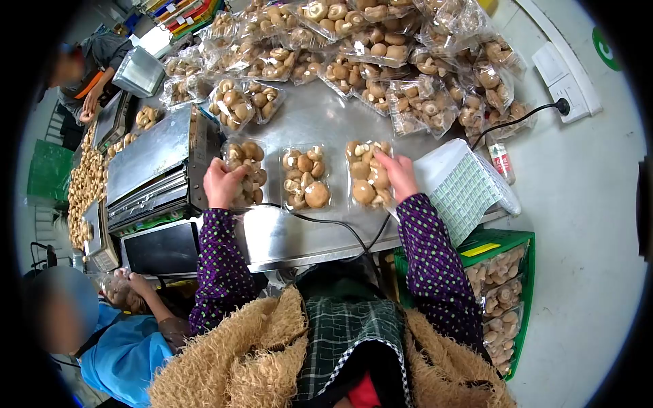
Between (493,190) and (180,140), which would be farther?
(493,190)

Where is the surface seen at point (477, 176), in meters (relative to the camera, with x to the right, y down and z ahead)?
(0.386, -0.090, 0.461)

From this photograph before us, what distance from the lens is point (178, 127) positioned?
39.2 centimetres

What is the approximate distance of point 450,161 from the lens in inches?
17.88

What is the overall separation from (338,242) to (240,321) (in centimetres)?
36.0

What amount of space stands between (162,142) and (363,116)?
56.9 centimetres

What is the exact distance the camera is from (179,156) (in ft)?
1.27

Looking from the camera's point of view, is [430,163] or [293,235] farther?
[293,235]

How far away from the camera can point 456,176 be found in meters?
0.46

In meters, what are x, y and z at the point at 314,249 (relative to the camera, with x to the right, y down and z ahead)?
(-0.051, 0.104, 0.533)

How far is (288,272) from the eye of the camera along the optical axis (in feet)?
4.20

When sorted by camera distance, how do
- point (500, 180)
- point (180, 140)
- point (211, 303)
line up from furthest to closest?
point (500, 180)
point (180, 140)
point (211, 303)

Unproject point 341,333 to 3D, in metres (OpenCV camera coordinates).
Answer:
(0.009, 0.152, 0.222)

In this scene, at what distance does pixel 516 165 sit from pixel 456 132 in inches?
8.88

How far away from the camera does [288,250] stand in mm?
538

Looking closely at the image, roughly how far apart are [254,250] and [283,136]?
0.37 meters

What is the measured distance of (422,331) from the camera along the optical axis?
0.22 metres

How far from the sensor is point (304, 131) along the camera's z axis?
554mm

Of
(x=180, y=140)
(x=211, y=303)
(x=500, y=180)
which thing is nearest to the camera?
(x=211, y=303)

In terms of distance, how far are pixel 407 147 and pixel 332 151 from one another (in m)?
0.22

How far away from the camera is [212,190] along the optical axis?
1.154ft

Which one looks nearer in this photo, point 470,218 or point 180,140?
point 180,140

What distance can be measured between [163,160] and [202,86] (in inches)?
13.64
